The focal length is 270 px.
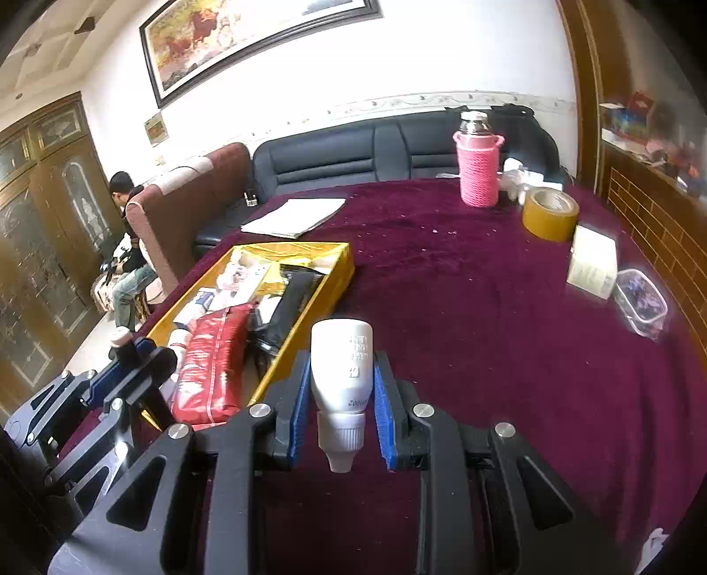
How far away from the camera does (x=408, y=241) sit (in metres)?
0.414

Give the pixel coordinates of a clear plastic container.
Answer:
(643, 301)

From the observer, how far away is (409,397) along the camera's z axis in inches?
3.39

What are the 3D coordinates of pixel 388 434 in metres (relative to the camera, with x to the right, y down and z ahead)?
(0.014, 0.042, 0.071)

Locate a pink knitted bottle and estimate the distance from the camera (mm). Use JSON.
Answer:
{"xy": [478, 170], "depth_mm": 403}

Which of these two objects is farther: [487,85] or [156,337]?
[487,85]

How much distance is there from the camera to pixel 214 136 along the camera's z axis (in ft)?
5.433

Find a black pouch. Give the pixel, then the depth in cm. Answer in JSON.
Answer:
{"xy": [292, 305], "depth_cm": 29.0}

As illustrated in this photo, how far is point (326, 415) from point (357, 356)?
0.085 ft

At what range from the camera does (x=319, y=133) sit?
54.48 inches

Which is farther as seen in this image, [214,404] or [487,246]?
[487,246]

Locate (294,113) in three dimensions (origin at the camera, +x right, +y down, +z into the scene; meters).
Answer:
(-0.293, -1.139, 1.461)

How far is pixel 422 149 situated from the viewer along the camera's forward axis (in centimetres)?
121.4

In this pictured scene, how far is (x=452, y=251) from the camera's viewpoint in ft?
1.212

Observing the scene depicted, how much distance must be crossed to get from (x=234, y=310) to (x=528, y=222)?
1.500 feet

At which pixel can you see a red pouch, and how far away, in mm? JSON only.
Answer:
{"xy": [212, 367], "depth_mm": 225}

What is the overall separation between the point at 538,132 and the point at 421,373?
4.928 ft

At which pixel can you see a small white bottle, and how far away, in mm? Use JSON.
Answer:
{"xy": [343, 367], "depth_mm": 97}

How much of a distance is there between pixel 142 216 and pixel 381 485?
1.397 metres

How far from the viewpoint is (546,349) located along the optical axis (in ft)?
0.686

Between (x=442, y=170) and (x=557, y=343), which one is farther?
(x=442, y=170)

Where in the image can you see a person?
(126,248)

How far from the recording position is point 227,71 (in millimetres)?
1287
